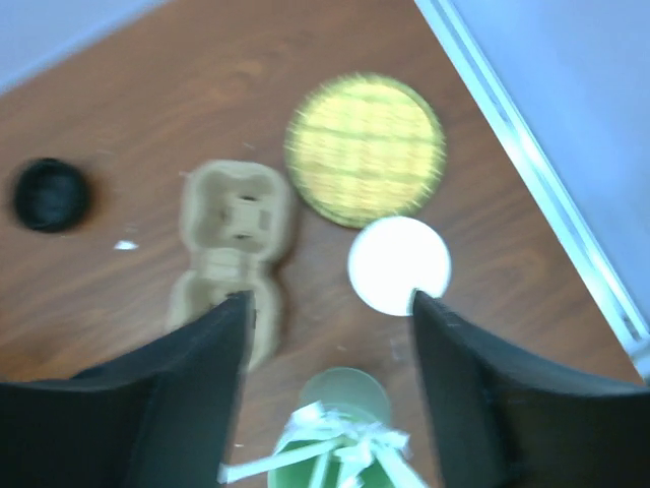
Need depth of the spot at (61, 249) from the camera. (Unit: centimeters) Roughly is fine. 49 cm
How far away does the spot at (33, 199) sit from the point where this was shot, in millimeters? 478 mm
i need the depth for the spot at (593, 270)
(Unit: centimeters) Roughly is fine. 46 cm
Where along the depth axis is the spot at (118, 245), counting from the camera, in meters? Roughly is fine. 0.49 m
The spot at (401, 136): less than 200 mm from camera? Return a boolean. false
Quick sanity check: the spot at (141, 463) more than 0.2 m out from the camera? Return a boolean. false
